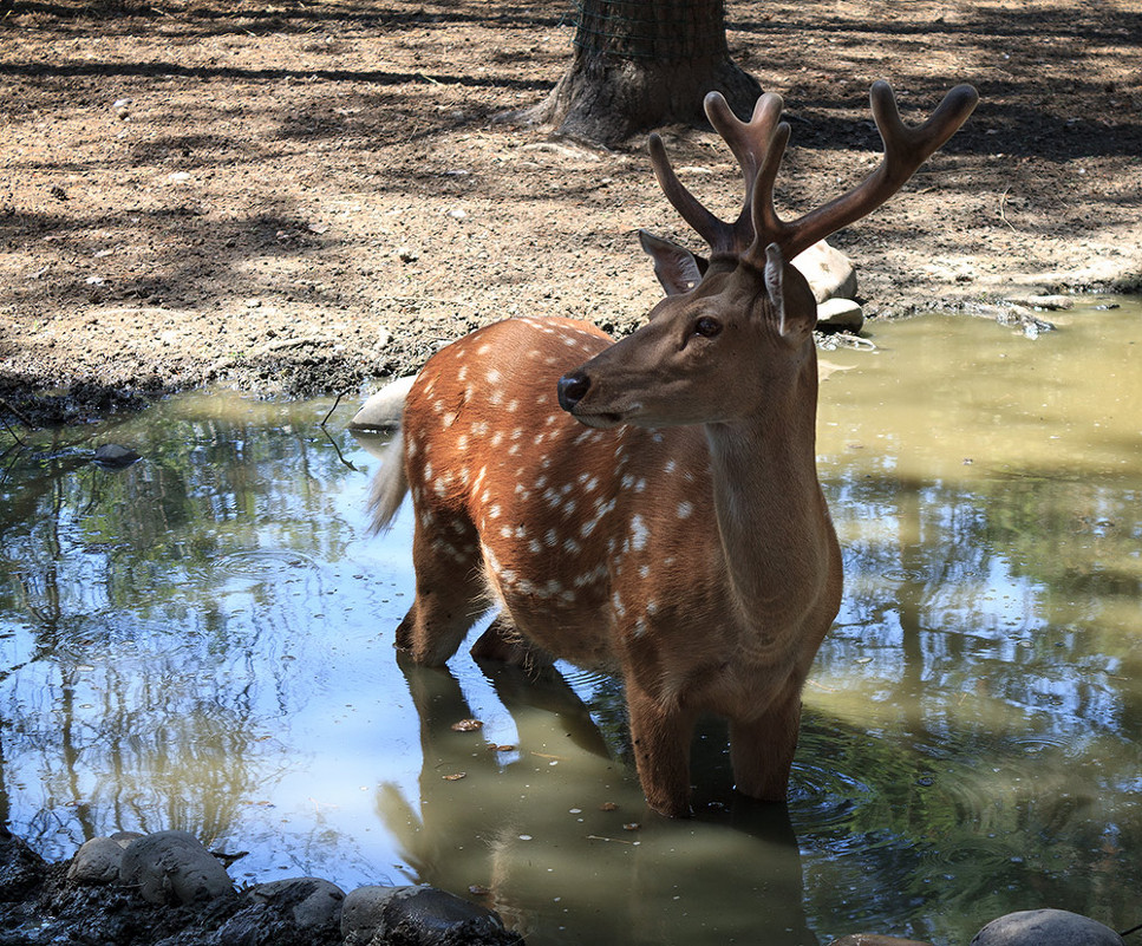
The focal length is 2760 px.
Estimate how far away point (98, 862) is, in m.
7.26
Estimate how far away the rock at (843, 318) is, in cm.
1577.3
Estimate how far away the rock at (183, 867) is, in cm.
717.6
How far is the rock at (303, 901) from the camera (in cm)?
698.8
